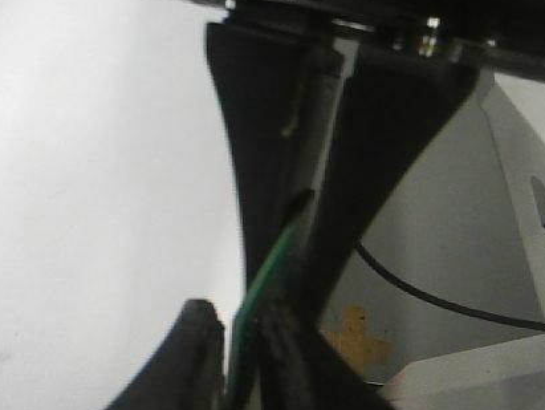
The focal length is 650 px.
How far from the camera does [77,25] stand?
1.179ft

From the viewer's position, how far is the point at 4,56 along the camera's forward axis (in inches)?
13.32

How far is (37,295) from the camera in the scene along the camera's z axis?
27.3cm

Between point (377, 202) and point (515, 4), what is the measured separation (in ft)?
0.141

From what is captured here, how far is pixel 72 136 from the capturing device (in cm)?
31.9

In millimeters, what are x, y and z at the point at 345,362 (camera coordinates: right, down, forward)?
(11, 24, 99)

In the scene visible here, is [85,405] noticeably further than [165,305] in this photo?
No

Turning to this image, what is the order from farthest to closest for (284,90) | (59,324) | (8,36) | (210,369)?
(8,36), (59,324), (284,90), (210,369)

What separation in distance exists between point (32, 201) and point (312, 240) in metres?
0.199

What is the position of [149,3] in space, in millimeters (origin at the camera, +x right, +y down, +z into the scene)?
(-73, -119, 379)

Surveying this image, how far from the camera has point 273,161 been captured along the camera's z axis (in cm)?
13.2

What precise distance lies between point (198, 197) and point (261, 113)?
7.46 inches

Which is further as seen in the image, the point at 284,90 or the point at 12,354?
the point at 12,354

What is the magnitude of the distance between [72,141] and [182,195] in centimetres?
6.2

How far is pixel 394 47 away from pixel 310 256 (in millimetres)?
46

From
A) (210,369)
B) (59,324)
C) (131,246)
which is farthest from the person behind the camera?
(131,246)

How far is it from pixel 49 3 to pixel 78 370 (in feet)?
0.706

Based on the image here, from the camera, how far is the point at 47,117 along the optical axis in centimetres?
32.3

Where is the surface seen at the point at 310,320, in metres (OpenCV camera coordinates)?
(0.008, 0.025, 0.143)

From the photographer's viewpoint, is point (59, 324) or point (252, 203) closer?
point (252, 203)

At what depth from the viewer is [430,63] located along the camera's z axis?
4.70 inches

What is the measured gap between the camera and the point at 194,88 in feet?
1.152

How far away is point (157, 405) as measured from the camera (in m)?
0.083
